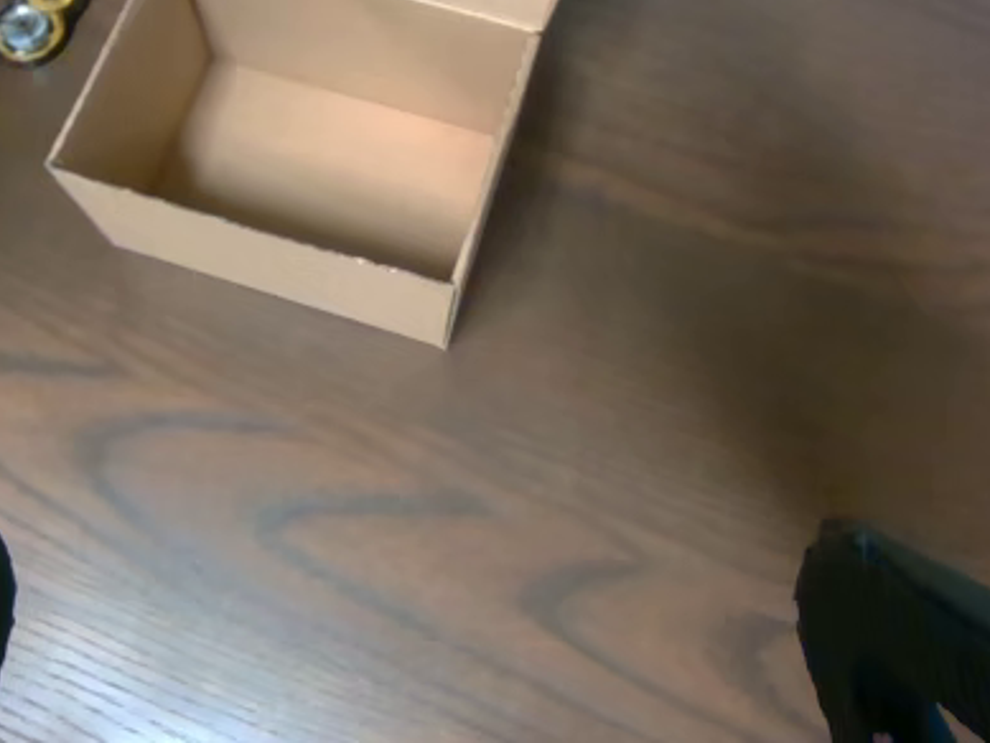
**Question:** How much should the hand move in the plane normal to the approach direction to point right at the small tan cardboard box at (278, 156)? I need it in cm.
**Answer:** left: 6.8 cm, then down: 6.0 cm

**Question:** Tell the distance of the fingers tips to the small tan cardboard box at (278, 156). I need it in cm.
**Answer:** 39.8 cm

